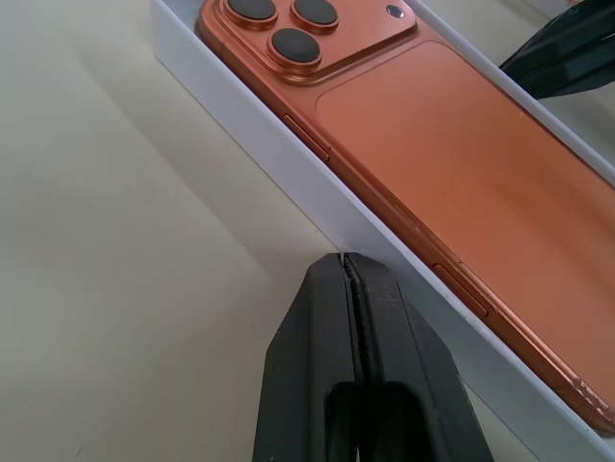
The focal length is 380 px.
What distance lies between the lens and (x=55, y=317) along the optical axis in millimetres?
82

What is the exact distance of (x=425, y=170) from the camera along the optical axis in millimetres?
103

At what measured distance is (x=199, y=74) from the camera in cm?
10.8

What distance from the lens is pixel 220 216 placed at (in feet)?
0.34

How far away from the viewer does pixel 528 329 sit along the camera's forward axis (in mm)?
84

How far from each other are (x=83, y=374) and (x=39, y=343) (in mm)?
11

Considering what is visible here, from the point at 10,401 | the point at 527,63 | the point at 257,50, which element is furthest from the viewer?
the point at 527,63

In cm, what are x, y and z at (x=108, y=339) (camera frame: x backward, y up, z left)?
(-8.2, -2.4, 4.3)

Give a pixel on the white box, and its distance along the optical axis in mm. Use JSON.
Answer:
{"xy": [289, 174], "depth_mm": 101}

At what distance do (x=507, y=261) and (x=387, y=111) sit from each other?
52mm

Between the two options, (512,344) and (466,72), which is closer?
(512,344)

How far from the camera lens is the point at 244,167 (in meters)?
0.11

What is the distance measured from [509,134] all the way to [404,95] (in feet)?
0.13

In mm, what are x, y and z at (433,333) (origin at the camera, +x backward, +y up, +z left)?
(-65, -18, -21)

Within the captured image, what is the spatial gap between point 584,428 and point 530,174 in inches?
2.81

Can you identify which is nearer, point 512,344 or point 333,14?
point 512,344

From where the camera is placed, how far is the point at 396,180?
0.10 meters

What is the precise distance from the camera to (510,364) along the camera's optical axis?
8.0cm
